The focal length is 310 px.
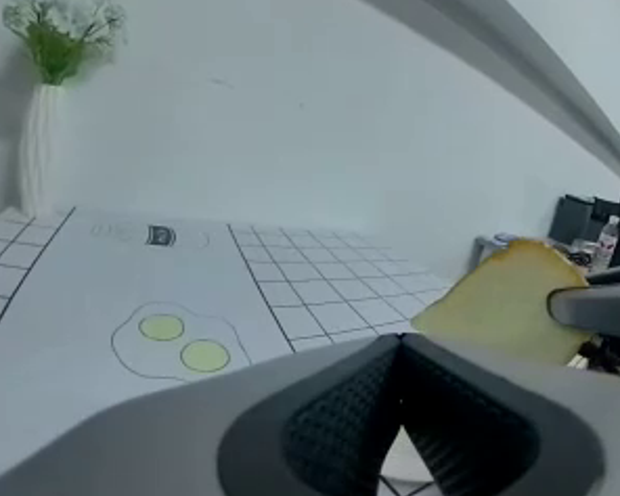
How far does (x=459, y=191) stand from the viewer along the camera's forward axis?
2.934 feet

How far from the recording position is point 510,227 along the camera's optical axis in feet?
3.613

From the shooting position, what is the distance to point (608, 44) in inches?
32.54

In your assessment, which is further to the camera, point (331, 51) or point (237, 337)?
point (331, 51)

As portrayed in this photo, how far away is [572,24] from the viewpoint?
2.197ft

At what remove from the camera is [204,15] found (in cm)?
47.2

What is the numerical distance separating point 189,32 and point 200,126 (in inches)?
6.50

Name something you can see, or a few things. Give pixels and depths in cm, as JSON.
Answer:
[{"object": "bread", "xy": [503, 296], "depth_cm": 21.8}]

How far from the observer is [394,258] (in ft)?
2.280

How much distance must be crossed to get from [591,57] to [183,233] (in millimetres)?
1536

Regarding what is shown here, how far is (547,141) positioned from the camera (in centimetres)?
101.4

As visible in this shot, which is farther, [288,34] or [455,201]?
[455,201]

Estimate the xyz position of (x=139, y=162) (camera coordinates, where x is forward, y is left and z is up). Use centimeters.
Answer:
(54.6, 30.6, 13.8)

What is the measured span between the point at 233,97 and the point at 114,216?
30.1cm

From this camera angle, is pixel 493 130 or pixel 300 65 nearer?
pixel 300 65

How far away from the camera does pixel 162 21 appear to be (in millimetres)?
455

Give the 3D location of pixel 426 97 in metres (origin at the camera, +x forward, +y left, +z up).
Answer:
(0.708, -0.284, 0.386)

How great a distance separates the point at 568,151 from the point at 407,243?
1058 millimetres
